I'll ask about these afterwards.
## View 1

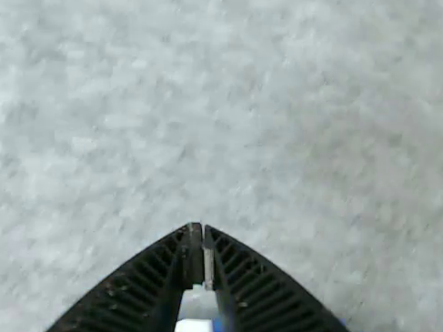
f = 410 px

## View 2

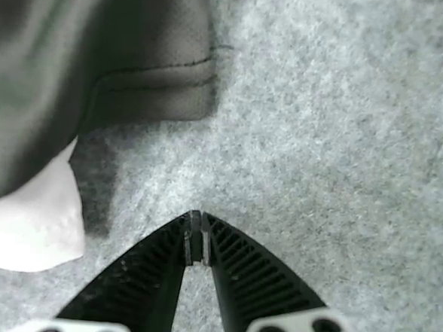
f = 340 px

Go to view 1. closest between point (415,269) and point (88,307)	point (88,307)
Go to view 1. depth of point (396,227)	23.1 cm
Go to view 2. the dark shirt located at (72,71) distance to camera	7.5 cm
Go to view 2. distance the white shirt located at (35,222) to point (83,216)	2.8 cm
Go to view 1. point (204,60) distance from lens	21.4 cm
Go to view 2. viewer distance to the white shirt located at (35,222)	9.9 cm
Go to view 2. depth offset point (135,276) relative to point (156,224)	-3.5 cm
